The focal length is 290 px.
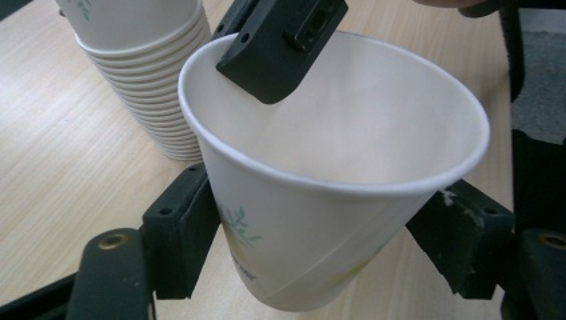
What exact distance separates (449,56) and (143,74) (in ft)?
0.866

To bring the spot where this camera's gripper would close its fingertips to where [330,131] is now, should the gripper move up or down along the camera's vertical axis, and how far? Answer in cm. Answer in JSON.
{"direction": "up", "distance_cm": 1.7}

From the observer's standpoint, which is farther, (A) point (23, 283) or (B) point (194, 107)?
(A) point (23, 283)

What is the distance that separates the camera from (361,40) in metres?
0.084

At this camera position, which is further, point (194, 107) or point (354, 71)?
point (354, 71)

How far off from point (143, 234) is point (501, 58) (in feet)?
1.064

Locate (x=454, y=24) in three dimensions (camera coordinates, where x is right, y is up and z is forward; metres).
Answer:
(0.177, 0.140, 0.297)

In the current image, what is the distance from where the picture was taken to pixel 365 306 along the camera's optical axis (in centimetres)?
16.3

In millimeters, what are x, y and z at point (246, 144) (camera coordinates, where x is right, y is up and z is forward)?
(-11, 5, 89)

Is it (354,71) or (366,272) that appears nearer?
(354,71)

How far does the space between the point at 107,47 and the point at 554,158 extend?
38.7 centimetres

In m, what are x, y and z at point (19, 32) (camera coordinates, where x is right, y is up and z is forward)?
(-0.334, 0.162, 0.365)

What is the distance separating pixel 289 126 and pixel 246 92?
19 mm

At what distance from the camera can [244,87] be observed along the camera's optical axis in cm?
8.2

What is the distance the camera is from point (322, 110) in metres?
0.093

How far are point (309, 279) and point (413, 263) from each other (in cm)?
12.7

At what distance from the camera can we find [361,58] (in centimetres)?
8.6

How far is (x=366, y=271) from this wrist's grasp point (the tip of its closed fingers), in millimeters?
93

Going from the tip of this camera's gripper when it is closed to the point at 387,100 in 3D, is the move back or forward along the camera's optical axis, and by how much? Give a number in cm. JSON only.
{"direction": "back", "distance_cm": 2.8}

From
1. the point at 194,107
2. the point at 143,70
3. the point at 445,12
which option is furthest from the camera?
the point at 445,12

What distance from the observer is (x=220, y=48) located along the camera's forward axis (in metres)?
0.082

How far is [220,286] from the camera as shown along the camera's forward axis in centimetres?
17.6

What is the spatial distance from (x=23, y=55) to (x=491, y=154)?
487 millimetres

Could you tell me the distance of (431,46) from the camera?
28.2cm

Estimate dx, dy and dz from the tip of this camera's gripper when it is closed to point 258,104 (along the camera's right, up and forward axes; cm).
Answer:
(-1.7, 2.4, -2.8)

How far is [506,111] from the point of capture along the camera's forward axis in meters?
0.229

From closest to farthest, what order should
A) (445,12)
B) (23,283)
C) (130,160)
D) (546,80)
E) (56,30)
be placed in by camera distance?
(23,283) → (130,160) → (445,12) → (56,30) → (546,80)
